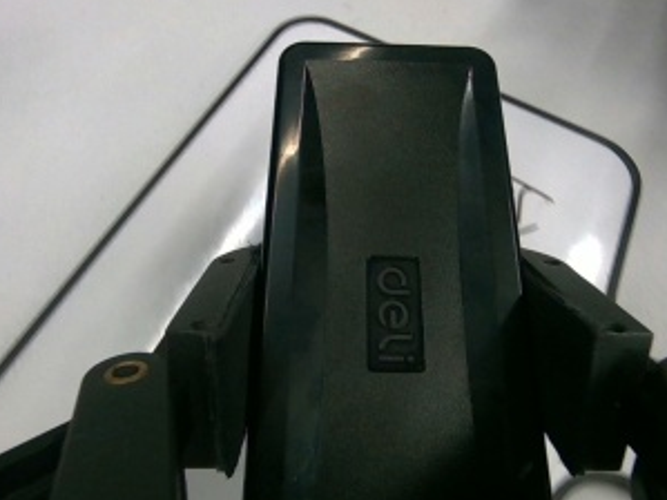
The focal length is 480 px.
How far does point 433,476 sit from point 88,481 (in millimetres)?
46

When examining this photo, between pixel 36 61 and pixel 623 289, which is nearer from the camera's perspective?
pixel 623 289

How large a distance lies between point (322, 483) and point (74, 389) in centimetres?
10.4

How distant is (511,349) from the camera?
7.7 cm

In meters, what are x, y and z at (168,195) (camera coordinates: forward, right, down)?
(0.171, -0.058, -0.019)

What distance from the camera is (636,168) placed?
0.628 ft

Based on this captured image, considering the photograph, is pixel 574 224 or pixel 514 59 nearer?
pixel 574 224

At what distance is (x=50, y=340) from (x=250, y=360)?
101 mm

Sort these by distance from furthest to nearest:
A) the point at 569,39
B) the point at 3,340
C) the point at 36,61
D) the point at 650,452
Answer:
the point at 569,39, the point at 36,61, the point at 3,340, the point at 650,452

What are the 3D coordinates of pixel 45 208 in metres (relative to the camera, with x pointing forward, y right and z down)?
(0.169, -0.100, -0.014)

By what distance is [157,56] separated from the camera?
0.663ft

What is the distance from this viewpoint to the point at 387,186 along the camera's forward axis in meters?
0.085

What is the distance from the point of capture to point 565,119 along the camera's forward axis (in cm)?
20.1

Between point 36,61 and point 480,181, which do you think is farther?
point 36,61

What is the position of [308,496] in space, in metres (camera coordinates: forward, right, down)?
(0.069, -0.003, 0.035)

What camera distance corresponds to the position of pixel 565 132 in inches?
7.70

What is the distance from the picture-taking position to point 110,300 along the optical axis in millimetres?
154

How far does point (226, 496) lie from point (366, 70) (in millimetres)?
112

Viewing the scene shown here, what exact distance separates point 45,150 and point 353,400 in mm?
164

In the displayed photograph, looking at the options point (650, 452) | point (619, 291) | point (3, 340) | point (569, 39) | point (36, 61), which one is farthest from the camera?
point (569, 39)

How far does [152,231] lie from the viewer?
0.540 feet

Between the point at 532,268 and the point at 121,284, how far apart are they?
0.126 metres

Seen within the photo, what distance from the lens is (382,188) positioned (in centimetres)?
8.5
